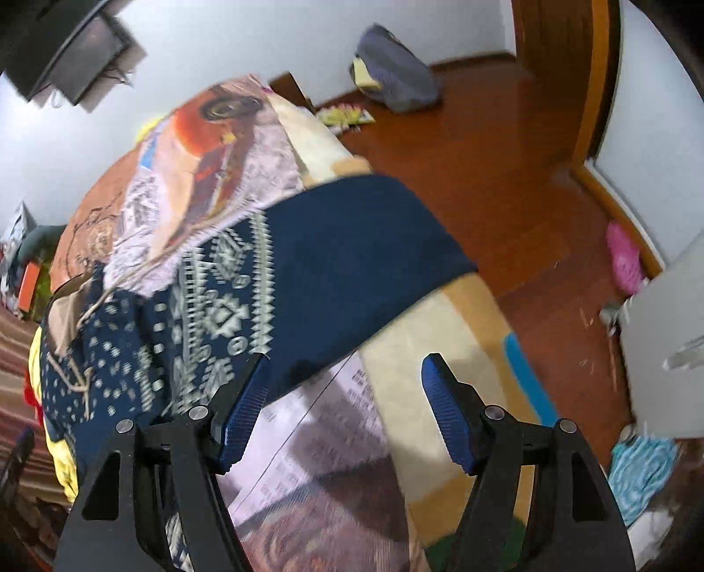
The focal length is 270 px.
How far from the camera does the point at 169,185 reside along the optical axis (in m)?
0.371

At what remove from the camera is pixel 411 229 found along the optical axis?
20.0 centimetres

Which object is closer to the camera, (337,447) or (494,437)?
(494,437)

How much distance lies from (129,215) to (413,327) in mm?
491

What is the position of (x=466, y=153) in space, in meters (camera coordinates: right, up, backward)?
(0.453, 0.504, -0.833)

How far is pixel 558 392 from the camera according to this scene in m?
0.467

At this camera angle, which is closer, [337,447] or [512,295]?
[337,447]

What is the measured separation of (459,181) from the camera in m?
0.794

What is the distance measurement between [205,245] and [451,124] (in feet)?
3.702

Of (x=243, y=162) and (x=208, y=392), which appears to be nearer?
(x=208, y=392)

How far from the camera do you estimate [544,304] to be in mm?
562

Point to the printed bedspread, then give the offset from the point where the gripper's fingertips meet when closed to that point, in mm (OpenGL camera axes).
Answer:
[317, 440], offset (-14, -39, 7)

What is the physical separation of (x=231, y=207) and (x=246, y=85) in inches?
18.03

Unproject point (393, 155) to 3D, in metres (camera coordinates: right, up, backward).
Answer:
(0.190, 0.514, -0.928)

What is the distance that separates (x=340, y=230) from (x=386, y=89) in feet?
3.749

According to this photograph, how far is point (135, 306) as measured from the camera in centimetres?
19.3

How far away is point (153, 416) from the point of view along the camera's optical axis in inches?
6.32

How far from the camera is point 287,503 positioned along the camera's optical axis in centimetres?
10.9
